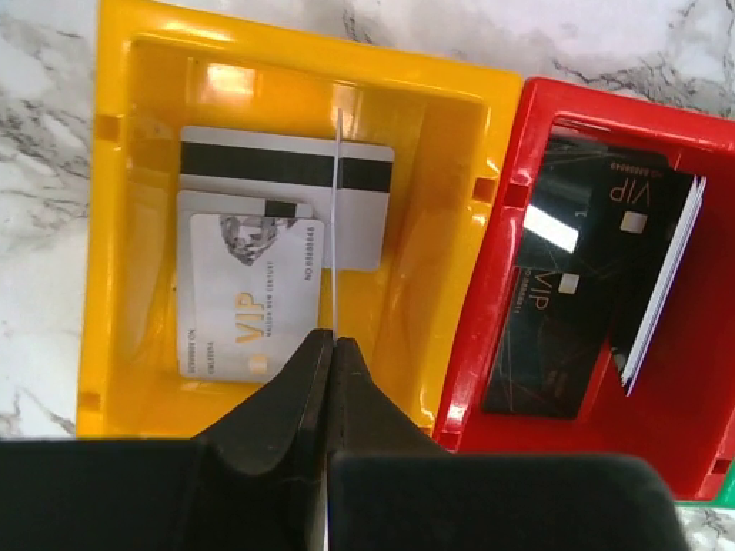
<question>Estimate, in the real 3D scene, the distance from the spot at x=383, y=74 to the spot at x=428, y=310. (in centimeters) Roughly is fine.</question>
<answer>8 centimeters</answer>
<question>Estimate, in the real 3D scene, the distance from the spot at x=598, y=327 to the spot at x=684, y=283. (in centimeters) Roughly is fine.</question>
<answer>5 centimeters</answer>
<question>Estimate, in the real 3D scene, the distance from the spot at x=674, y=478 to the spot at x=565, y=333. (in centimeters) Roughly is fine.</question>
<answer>8 centimeters</answer>
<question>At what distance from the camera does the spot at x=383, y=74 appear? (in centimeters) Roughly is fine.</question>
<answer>16 centimeters</answer>
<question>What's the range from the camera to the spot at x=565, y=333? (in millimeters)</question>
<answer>276 millimeters</answer>
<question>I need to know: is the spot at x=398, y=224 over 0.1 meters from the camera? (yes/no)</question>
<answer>yes</answer>
